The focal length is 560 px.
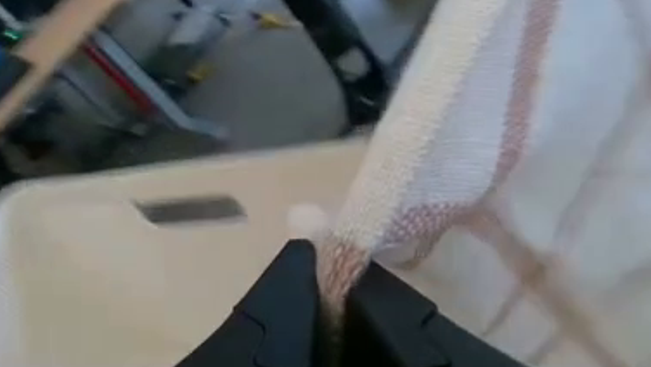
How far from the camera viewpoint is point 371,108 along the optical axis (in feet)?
7.188

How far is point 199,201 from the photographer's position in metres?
0.344

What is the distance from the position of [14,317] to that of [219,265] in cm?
16.3

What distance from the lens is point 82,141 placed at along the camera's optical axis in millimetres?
3605

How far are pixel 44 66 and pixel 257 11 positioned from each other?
5.325 ft

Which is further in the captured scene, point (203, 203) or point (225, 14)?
point (225, 14)

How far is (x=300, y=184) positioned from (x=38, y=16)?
3405 millimetres

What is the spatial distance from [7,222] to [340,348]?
376mm

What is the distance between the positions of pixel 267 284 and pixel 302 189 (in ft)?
0.768

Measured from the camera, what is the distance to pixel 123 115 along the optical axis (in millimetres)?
3478

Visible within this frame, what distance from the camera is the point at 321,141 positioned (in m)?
2.272

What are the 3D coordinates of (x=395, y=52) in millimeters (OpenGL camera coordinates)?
(291, 563, -2456)

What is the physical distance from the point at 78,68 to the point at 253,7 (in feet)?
3.804

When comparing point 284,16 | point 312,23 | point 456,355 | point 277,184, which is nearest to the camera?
point 456,355

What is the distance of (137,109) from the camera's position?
11.332 feet

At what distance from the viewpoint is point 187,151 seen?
9.232ft

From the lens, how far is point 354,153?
0.961 feet

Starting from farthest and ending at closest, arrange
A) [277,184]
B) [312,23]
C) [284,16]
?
[284,16] → [312,23] → [277,184]

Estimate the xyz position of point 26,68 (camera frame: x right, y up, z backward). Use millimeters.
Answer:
(-1222, 472, -2142)

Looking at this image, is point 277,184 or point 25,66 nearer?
point 277,184

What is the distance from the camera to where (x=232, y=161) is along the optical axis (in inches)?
12.68

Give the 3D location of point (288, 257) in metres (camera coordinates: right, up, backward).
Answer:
(-0.007, -0.012, -0.095)

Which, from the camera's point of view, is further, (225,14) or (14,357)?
(225,14)
